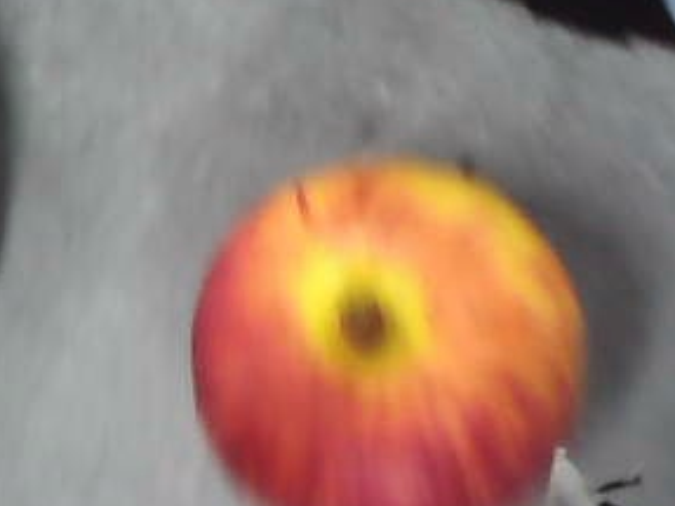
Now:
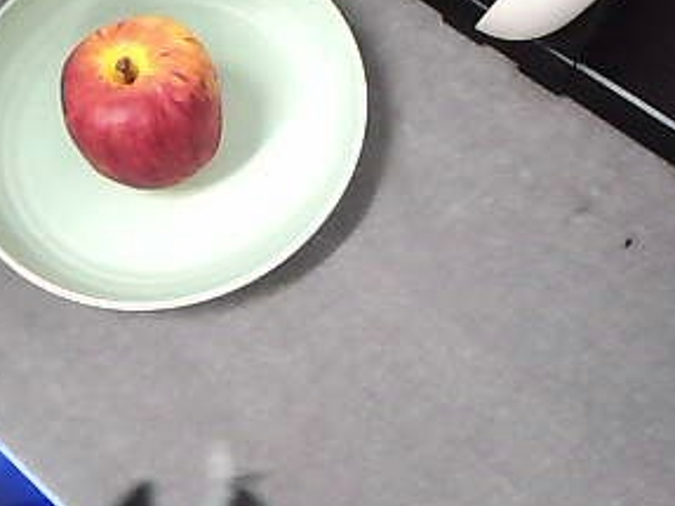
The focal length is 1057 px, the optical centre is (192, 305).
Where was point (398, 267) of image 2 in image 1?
[77, 339]
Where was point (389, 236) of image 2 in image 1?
[48, 286]
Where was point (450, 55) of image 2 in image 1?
out of view
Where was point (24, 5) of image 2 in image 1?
out of view
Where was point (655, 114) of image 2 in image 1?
out of view
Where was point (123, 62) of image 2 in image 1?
out of view
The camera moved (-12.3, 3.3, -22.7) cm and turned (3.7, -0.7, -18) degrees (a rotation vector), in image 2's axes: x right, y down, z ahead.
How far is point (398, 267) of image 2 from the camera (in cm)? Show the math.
Same point in image 1: (77, 339)
Lens distortion: small
With the camera's turn undone = (77, 339) rotated by (-3.7, 0.7, 18) degrees = (74, 371)
Disparity in x = 74 − 398 = -324 px
Pixels from centre = 74 − 192 = -118 px
Depth = (focal length × move right − pixels from centre × move ahead) ÷ disparity = (1057 × (-12.3) − (-118) × (-22.7)) ÷ (-324) = (-13001.1 − 2678.6) ÷ (-324) = -15679.7 ÷ (-324) = 48.4 cm
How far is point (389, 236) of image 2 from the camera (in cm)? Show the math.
Same point in image 1: (48, 286)
Lens distortion: small
With the camera's turn undone = (48, 286) rotated by (-3.7, 0.7, 18) degrees = (63, 312)
Disparity in x = 63 − 389 = -326 px
Pixels from centre = 63 − 192 = -129 px
Depth = (focal length × move right − pixels from centre × move ahead) ÷ disparity = (1057 × (-12.3) − (-129) × (-22.7)) ÷ (-326) = (-13001.1 − 2928.3) ÷ (-326) = -15929.4 ÷ (-326) = 48.9 cm
